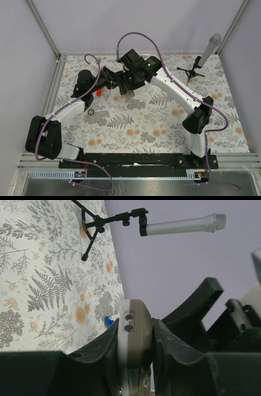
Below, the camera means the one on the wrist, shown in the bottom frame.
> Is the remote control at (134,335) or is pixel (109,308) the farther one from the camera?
Pixel (109,308) lies farther out.
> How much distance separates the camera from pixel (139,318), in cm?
10.8 centimetres.
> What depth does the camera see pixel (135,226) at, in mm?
The depth is 779 millimetres.
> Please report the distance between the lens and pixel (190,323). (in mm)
About 179 millimetres.
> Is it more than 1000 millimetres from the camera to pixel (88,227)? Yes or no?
no
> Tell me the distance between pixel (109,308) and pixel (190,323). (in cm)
Around 52.1 centimetres, point to point.
